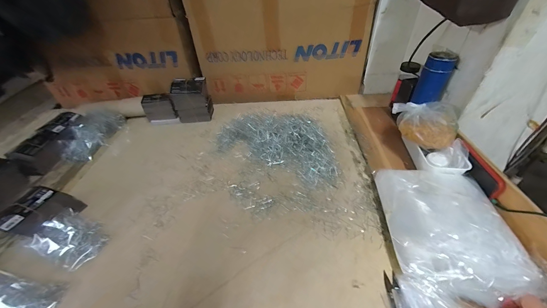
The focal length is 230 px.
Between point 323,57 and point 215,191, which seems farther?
point 323,57

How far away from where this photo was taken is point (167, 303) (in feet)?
1.252

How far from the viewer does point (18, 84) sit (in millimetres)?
953

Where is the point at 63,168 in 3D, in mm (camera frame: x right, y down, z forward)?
(-589, 41, 650)

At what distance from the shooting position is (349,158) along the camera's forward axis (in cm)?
61.9

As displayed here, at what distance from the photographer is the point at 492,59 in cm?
46.9

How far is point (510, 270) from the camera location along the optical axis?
0.354 m

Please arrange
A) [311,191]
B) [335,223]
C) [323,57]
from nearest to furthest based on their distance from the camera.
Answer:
1. [335,223]
2. [311,191]
3. [323,57]

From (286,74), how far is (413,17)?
420mm

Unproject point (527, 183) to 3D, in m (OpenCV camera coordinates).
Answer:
(1.681, 0.197, 1.537)

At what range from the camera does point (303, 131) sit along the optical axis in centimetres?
61.4

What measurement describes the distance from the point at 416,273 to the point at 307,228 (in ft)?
0.627

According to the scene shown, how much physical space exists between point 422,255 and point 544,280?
0.542 feet

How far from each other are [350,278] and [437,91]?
52.1 centimetres

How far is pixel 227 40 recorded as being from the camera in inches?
29.69

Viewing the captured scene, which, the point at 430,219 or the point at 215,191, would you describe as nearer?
the point at 430,219

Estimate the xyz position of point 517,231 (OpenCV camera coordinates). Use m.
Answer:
(0.426, 0.135, 0.405)

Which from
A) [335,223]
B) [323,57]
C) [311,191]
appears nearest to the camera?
[335,223]

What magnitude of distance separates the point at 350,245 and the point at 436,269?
0.444 feet

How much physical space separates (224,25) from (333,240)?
2.250ft

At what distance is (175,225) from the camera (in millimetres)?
494

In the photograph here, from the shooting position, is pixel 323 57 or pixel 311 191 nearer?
pixel 311 191

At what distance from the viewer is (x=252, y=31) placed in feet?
2.508
